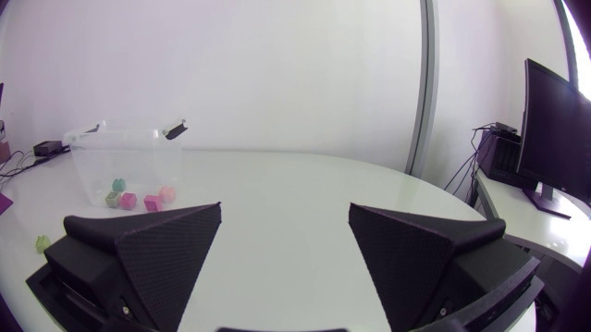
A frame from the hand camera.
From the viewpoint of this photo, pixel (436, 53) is 48.2 cm away.
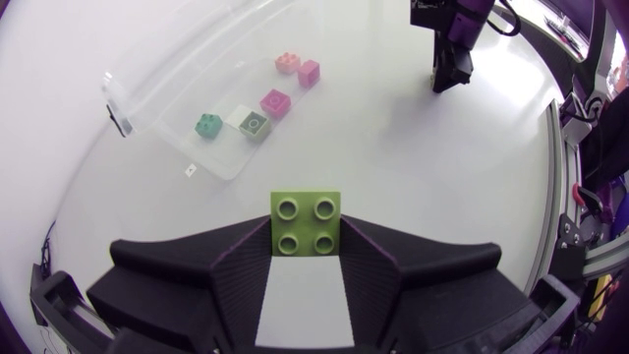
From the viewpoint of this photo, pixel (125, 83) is 21.0 cm away.
